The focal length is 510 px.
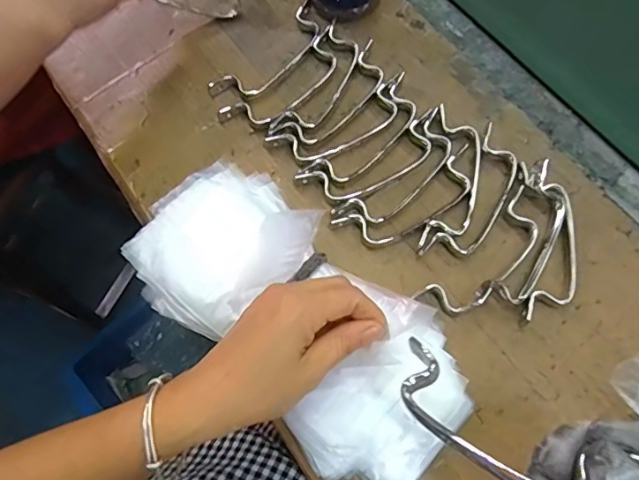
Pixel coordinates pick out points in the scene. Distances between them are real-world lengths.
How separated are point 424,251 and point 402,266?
0.82 inches

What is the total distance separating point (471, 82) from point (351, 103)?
0.355 ft

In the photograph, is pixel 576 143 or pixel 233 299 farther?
pixel 576 143

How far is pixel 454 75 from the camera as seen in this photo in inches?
17.92

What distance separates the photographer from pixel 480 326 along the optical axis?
1.246 ft

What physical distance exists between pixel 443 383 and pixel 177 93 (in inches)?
13.52

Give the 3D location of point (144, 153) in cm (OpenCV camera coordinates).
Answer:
(-15.7, -7.8, 45.6)

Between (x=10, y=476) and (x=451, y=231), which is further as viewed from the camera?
(x=451, y=231)

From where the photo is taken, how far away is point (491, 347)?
1.231ft

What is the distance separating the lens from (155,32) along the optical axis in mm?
493

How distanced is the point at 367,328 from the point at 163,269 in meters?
0.16

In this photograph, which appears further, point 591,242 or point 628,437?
point 591,242

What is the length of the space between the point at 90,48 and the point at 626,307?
1.723 feet

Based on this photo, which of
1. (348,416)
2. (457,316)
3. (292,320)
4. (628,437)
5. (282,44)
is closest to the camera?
(628,437)

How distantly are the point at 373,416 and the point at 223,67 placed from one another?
0.34 metres

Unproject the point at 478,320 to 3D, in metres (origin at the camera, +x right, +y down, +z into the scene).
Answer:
(0.119, 0.060, 0.381)

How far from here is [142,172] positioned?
44.9 cm

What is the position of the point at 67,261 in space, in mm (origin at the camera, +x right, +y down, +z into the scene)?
(-620, 53, 1252)

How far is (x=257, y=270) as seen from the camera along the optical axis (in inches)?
14.33

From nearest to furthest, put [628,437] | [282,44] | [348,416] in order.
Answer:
[628,437]
[348,416]
[282,44]

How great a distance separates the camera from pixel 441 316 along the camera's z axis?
380 mm

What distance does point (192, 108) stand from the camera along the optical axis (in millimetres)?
464

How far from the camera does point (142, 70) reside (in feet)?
1.59
